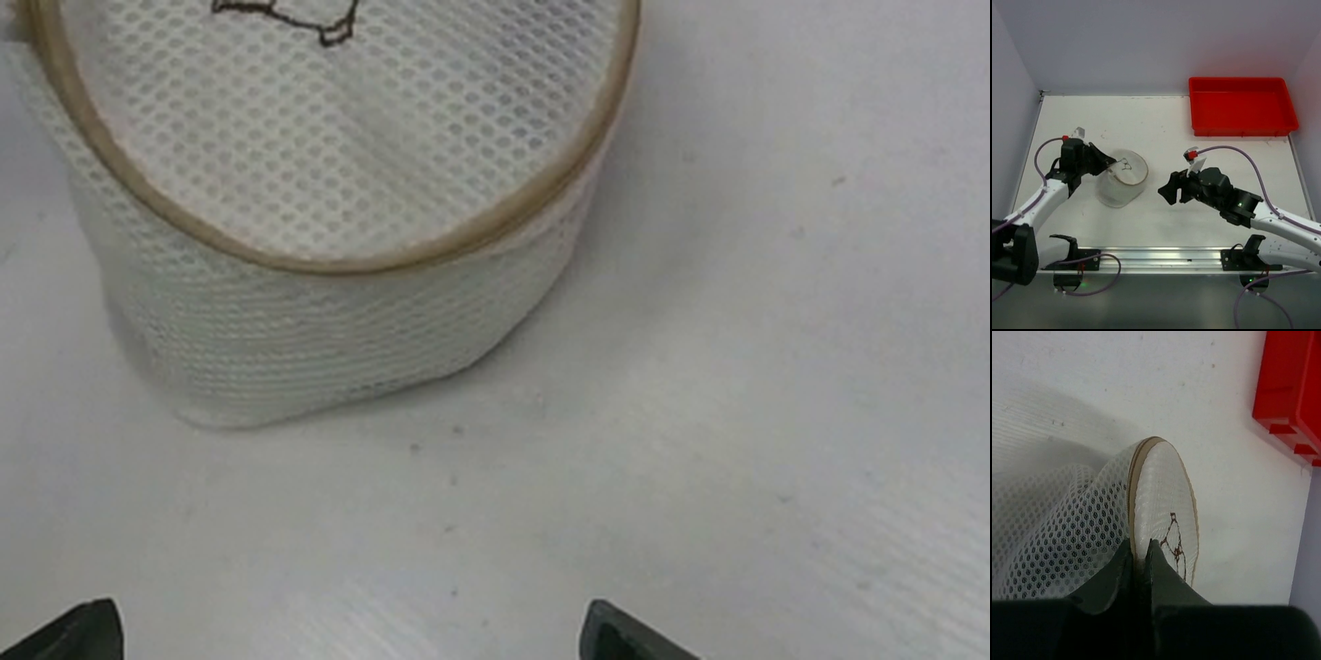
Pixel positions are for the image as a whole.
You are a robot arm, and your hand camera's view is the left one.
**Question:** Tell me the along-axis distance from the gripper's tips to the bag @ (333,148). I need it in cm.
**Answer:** 15.0 centimetres forward.

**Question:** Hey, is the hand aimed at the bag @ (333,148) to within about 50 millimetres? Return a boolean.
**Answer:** true

